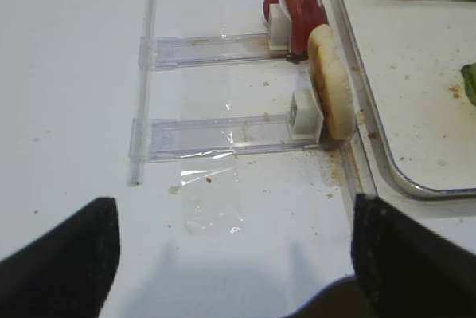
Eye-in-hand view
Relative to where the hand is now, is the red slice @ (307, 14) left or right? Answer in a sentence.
To center on the red slice @ (307, 14), the arm must translate right.
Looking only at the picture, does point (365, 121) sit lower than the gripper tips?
No.
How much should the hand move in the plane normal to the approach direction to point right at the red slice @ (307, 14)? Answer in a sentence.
Move the gripper 0.065 m to the right and 0.042 m up.
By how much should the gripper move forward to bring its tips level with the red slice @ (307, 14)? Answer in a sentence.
The fingertips would draw level with the red slice @ (307, 14) after a forward move of 0.242 m.
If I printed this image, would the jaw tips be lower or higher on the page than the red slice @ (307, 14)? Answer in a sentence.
In the image, the jaw tips appear lower than the red slice @ (307, 14).
